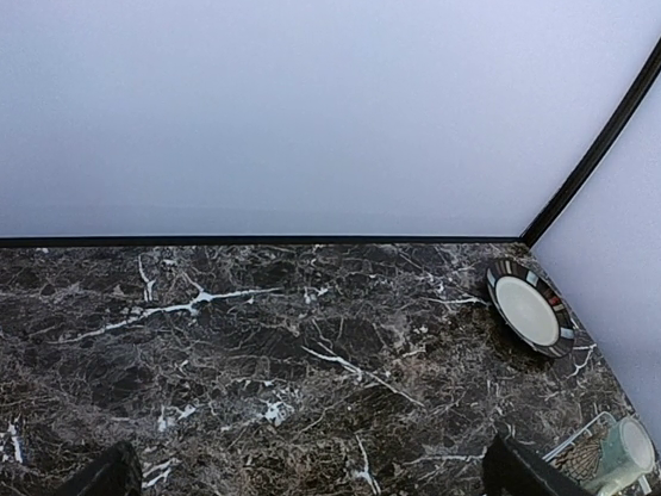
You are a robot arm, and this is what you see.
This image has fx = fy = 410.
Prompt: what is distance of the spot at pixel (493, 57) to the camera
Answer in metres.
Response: About 0.512 metres from the camera.

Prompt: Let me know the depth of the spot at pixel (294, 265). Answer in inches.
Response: Estimated at 22.3 inches.

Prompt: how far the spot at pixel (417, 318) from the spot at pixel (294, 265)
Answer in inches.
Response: Roughly 7.6 inches in a straight line.

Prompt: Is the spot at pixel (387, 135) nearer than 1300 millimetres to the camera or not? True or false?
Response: true

